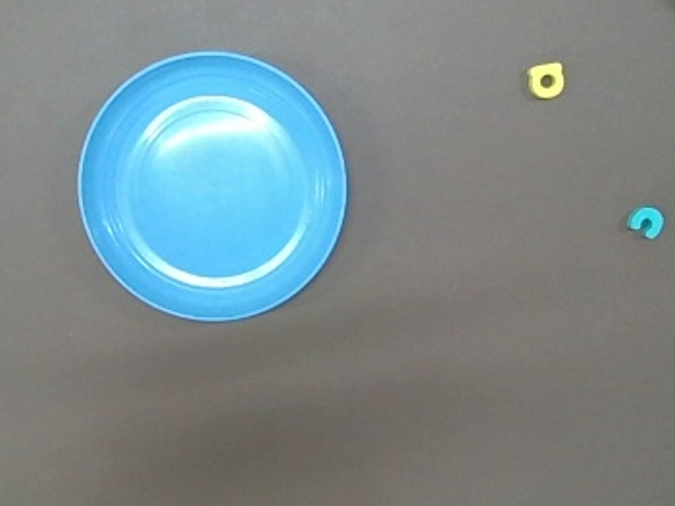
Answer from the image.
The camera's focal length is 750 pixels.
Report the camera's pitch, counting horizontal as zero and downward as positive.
81°
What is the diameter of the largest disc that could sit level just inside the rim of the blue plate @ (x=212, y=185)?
185 millimeters
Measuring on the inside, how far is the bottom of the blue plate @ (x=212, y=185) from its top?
14 millimeters
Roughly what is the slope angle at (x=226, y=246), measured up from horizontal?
0°
